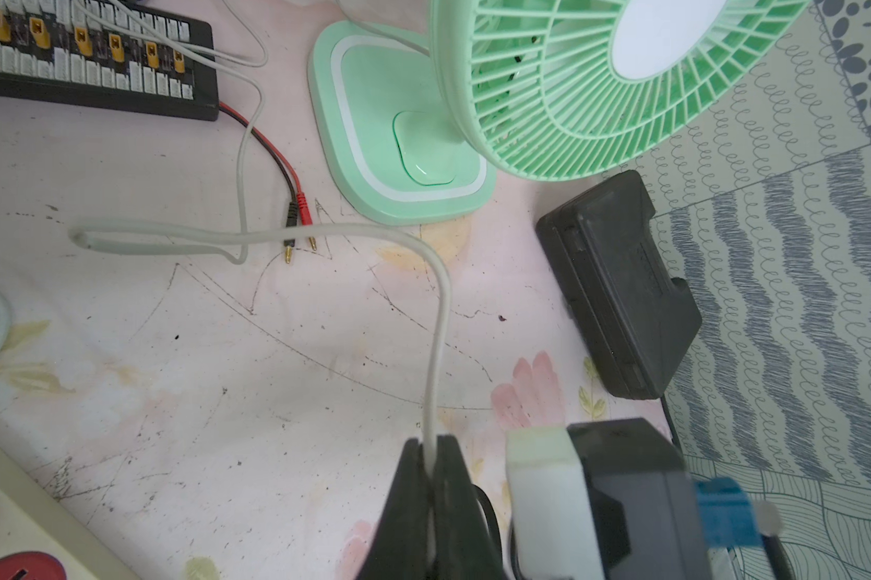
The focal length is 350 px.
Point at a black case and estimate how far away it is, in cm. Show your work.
Pixel: (636, 313)
Edges: (583, 193), (666, 385)
Span in the image = sqrt((666 - 583)^2 + (385 - 193)^2) = 209 px
True span ≈ 23.4 cm
Depth = focal length * true span / span in the image = 350 * 23.4 / 209 = 39.2 cm
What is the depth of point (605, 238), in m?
0.409
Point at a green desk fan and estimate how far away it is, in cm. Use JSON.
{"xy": [584, 50], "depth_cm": 17.0}
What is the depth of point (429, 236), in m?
0.356
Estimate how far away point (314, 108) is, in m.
0.311
